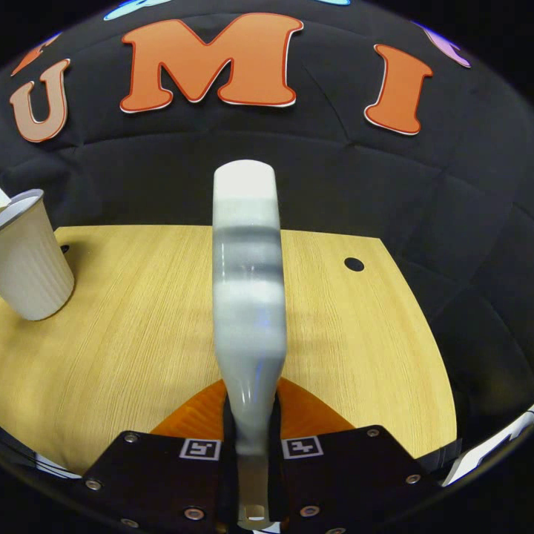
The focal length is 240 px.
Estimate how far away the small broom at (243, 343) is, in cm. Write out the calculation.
Real span ~ 3.5 cm
Opposite edges: (214, 345), (286, 342)
Apparent span = sqrt((286 - 214)**2 + (345 - 342)**2) = 72 px
Depth = focal length * real span / apparent span = 240 * 3.5 / 72 = 11.7 cm
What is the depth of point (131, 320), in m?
0.391
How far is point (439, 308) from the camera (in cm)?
63.4
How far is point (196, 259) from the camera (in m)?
0.529
